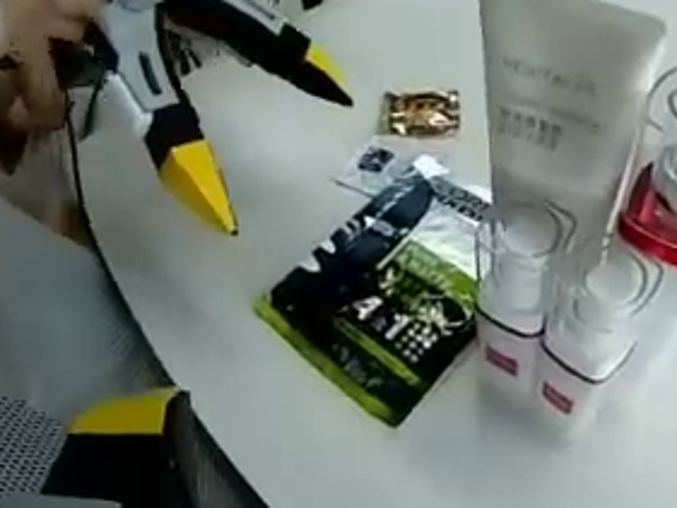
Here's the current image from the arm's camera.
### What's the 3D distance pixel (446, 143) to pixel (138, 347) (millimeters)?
The distance separating pixel (446, 143) and pixel (138, 347) is roughly 262 mm.

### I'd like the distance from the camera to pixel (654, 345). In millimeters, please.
The distance from the camera to pixel (654, 345) is 162 mm.

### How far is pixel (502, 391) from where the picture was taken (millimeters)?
Measured from the camera, pixel (502, 391) is 218 mm away.

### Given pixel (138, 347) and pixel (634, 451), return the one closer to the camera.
Of pixel (138, 347) and pixel (634, 451), the shallower in depth is pixel (634, 451).

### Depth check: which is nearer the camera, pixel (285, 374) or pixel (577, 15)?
Pixel (285, 374) and pixel (577, 15) differ in depth, and the closer of them is pixel (577, 15).

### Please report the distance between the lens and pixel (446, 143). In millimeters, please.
Pixel (446, 143) is at a depth of 361 mm.

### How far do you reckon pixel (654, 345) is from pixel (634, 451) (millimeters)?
The distance of pixel (654, 345) from pixel (634, 451) is about 72 mm.

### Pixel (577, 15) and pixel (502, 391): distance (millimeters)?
The 3D distance between pixel (577, 15) and pixel (502, 391) comes to 166 mm.

